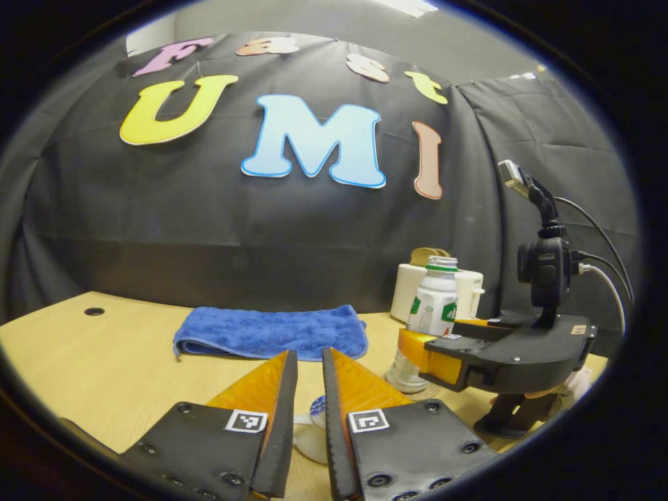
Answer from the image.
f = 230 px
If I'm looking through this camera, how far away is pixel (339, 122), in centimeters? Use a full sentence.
In camera coordinates, pixel (339, 122) has a depth of 58.9 cm.
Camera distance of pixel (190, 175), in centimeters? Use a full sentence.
Pixel (190, 175) appears at a camera distance of 48.6 cm.
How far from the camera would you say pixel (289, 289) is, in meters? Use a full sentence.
Relative to the camera, pixel (289, 289) sits at a depth of 0.590 m.
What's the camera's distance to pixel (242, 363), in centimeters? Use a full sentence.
The z-distance from the camera to pixel (242, 363) is 30.9 cm.
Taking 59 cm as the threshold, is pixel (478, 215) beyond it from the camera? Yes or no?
yes
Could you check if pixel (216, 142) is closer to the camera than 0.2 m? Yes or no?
no
